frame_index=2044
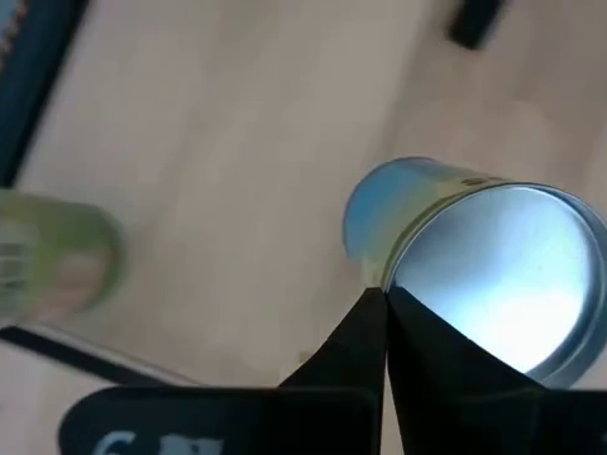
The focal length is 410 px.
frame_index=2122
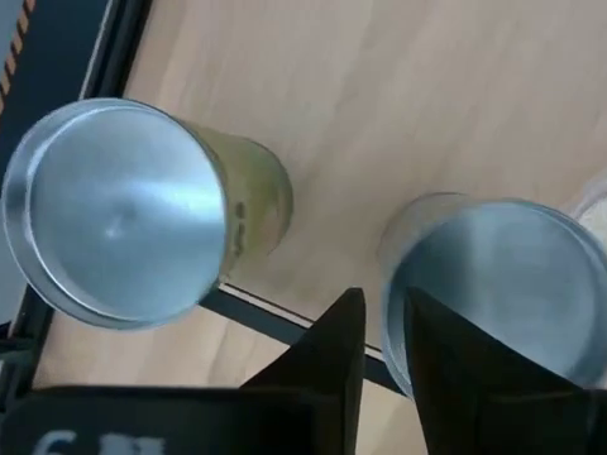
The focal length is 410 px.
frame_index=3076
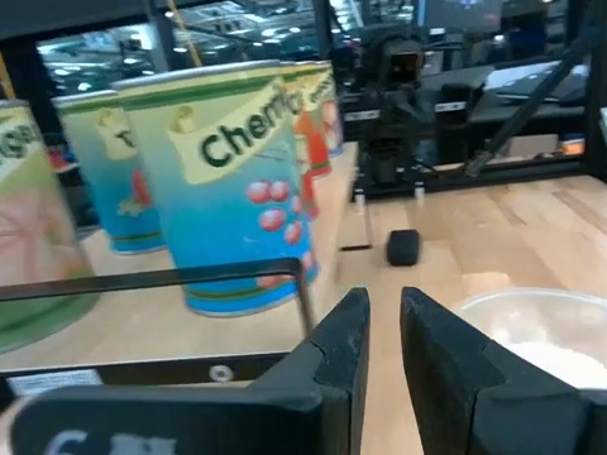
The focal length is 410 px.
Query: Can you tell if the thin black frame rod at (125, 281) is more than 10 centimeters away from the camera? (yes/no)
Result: yes
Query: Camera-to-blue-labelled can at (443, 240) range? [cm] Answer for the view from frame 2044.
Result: 11.9 centimeters
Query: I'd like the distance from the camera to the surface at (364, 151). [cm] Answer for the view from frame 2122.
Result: 20.6 centimeters
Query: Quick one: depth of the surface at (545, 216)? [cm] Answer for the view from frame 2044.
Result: 11.6 centimeters
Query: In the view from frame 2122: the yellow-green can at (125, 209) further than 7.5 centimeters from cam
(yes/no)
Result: yes
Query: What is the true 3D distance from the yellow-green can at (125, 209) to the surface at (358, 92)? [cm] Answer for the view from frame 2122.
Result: 12.5 centimeters
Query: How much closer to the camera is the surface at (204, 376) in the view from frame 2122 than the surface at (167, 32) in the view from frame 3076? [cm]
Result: 289.8 centimeters
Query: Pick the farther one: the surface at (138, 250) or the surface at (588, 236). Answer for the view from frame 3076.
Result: the surface at (588, 236)
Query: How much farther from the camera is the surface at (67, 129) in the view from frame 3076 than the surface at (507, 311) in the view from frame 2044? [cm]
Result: 13.1 centimeters
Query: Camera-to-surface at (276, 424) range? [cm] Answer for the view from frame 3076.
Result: 3.6 centimeters
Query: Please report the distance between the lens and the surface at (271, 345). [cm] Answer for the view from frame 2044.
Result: 24.3 centimeters
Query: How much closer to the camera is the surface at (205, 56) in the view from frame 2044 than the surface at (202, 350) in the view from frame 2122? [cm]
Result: 13.4 centimeters
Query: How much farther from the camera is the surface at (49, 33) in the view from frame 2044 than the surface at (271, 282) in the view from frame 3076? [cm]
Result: 10.4 centimeters
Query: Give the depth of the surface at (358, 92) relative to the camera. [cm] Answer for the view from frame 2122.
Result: 20.3 centimeters
